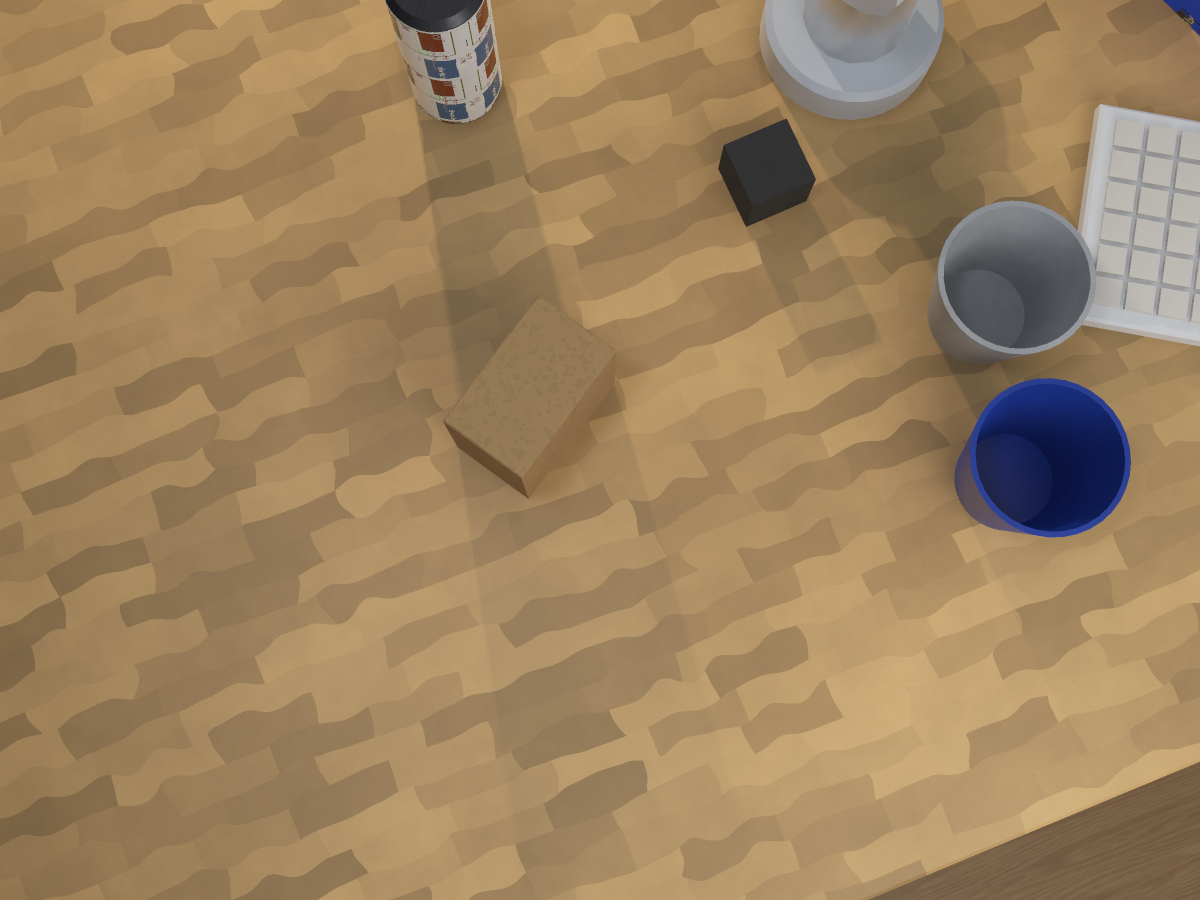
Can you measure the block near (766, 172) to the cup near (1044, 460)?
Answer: 22.6 cm
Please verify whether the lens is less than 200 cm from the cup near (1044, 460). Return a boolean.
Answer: true
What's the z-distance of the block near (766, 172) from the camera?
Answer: 84.2 cm
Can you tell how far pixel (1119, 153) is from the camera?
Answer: 86.7 cm
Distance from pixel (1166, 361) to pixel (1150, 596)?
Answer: 13.6 cm
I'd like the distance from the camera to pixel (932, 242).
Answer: 87.6 cm
